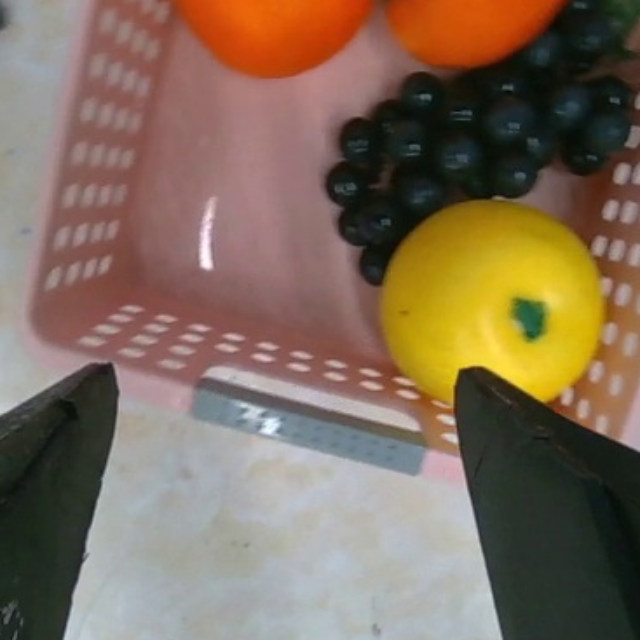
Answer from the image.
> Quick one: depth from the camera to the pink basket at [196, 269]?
30.5cm.
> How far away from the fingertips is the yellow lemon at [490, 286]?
10.3cm.
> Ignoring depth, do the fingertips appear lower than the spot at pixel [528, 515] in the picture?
No.
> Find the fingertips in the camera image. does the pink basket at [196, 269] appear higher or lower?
Higher.
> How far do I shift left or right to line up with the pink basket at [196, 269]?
Left 4.4cm.
